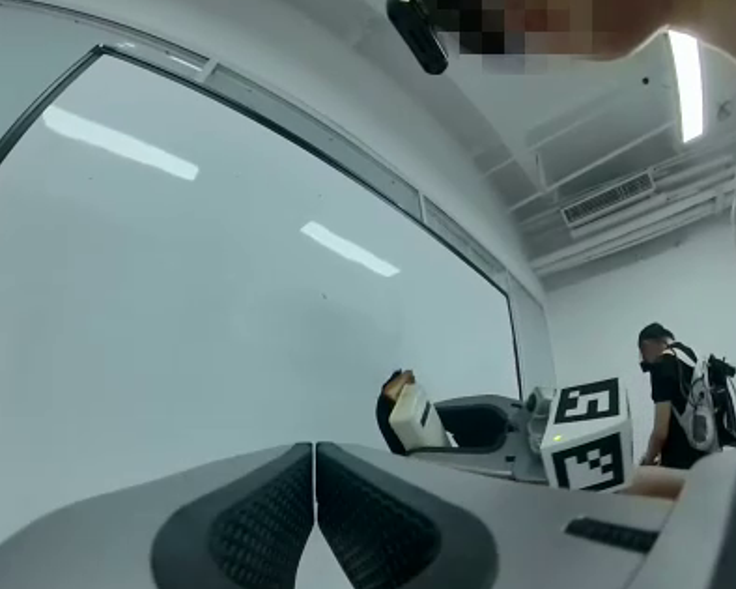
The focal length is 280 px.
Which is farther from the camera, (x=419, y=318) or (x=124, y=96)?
(x=419, y=318)

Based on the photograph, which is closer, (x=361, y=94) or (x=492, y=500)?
(x=492, y=500)

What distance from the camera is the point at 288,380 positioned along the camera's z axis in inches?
11.52

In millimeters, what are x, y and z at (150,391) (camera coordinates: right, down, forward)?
(-185, 84, 189)

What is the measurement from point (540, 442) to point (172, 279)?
37.1cm

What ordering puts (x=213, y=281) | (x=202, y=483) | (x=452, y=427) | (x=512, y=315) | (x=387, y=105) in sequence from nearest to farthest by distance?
(x=202, y=483) < (x=213, y=281) < (x=452, y=427) < (x=512, y=315) < (x=387, y=105)

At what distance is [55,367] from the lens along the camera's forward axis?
136 millimetres

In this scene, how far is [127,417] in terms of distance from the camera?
0.552ft

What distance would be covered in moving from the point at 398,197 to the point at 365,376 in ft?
3.653

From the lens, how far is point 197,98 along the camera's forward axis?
1.024 feet

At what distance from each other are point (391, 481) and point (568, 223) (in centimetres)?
323.1

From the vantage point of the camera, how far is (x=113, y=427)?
0.157m

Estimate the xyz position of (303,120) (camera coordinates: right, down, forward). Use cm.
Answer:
(-23.5, -70.1, 101.8)

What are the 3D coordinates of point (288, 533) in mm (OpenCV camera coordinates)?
(-25, 85, 77)

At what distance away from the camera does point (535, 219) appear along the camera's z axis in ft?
10.074

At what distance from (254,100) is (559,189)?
3.144 metres

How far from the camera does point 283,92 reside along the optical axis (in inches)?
37.80

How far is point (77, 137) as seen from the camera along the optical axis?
18.5 cm

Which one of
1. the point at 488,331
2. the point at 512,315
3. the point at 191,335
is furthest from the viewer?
the point at 512,315

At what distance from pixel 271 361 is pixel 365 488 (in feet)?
0.765

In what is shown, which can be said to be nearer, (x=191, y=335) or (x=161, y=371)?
(x=161, y=371)

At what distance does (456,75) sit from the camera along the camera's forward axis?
1.839 metres

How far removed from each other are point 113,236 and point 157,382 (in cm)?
14.7
